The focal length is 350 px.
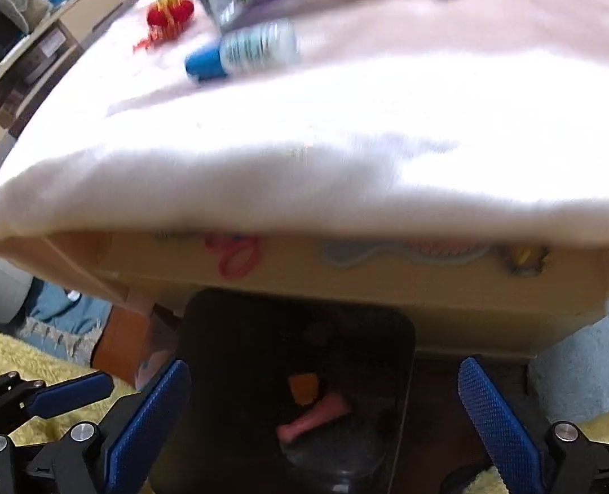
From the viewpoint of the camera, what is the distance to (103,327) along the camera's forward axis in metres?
0.618

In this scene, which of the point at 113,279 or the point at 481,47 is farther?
the point at 113,279

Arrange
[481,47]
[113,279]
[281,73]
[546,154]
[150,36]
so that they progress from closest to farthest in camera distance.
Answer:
[546,154]
[481,47]
[281,73]
[150,36]
[113,279]

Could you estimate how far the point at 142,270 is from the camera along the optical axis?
0.321 meters

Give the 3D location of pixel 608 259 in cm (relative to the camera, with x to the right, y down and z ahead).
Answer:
(22.1, 0.6, 18.1)

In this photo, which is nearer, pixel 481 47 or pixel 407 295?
pixel 481 47

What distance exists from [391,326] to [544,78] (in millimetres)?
188

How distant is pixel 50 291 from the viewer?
0.726 meters

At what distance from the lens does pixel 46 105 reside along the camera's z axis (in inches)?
10.49

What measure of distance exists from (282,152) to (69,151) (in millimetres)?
146

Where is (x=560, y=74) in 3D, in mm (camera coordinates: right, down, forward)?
(88, -63, 86)

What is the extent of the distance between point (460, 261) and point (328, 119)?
0.532 ft

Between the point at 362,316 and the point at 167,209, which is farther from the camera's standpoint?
the point at 362,316

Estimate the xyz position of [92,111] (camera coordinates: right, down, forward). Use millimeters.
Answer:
(-140, -91, 186)

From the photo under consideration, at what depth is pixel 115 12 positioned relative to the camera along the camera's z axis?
3.911 feet

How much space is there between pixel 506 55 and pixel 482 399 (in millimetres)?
118

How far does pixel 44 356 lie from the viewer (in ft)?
0.857

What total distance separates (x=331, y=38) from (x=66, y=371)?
1.157 ft

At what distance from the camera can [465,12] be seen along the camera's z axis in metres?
0.122

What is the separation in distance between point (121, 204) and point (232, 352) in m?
0.186

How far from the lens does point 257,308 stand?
0.284 m

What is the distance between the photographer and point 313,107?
0.366 feet

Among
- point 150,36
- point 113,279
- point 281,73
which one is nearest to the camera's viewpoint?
point 281,73
